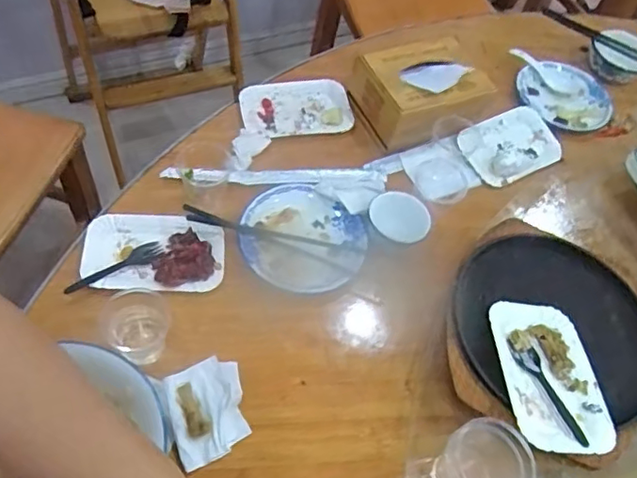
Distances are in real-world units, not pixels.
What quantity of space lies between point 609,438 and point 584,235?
0.267 meters

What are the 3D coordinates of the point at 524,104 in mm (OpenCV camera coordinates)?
(299, -195, 822)

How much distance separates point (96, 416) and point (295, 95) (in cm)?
56.3

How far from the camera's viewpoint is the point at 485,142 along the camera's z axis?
0.791m

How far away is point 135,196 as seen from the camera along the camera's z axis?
68.2cm

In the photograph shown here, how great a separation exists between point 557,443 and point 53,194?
1.139m

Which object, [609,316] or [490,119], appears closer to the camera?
[609,316]

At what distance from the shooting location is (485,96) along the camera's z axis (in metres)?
0.754

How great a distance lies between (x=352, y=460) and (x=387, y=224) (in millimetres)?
269

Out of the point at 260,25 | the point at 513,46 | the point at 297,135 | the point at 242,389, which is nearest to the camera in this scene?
the point at 242,389

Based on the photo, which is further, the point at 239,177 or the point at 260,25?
the point at 260,25

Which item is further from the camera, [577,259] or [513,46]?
[513,46]

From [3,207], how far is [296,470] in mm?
761

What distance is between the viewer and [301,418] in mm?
571

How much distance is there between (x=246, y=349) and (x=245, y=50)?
139.2 centimetres

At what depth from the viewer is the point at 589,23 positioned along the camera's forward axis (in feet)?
3.051

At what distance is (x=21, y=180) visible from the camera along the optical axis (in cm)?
100.5

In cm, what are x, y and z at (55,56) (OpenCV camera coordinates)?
(-71.1, -49.3, 148.8)

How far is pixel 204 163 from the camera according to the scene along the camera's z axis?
0.713 metres

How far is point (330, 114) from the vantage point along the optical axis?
0.775 meters

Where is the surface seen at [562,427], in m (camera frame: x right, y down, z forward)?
(0.227, 0.176, 0.528)

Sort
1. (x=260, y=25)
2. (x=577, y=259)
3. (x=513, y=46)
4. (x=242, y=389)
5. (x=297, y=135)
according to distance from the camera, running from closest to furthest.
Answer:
(x=242, y=389) < (x=577, y=259) < (x=297, y=135) < (x=513, y=46) < (x=260, y=25)

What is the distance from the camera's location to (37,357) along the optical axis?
33.7 centimetres
